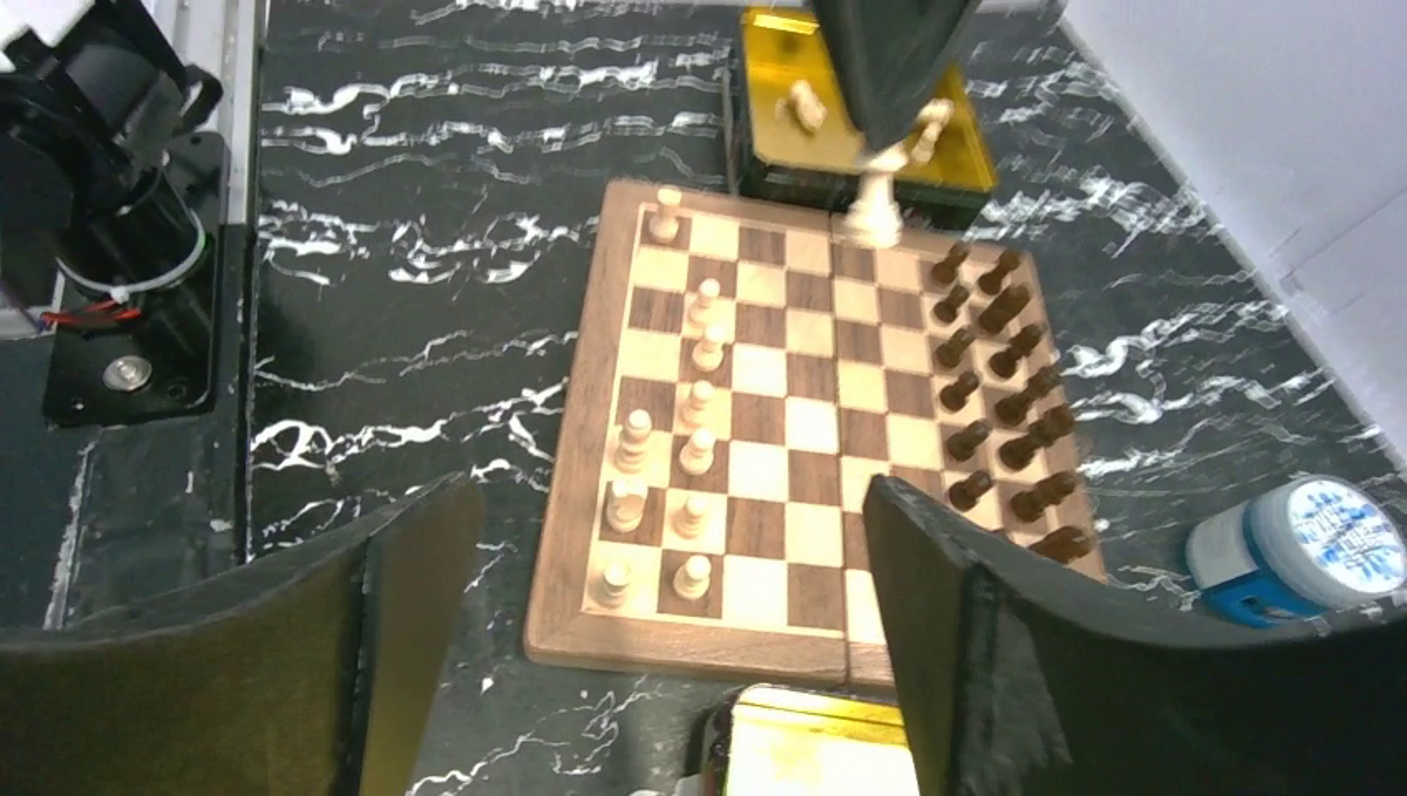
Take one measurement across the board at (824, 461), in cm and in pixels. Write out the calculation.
True span: about 28.6 cm
Edges: (564, 417), (1089, 506)
Span in the image = sqrt((1089 - 564)^2 + (506 - 417)^2) = 532 px
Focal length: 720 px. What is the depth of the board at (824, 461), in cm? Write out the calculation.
Depth = focal length * true span / span in the image = 720 * 28.6 / 532 = 38.7 cm
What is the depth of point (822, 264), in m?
0.44
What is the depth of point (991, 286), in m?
0.45
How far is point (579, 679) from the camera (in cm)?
32.4
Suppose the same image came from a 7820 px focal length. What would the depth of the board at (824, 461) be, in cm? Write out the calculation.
Depth = focal length * true span / span in the image = 7820 * 28.6 / 532 = 420.4 cm
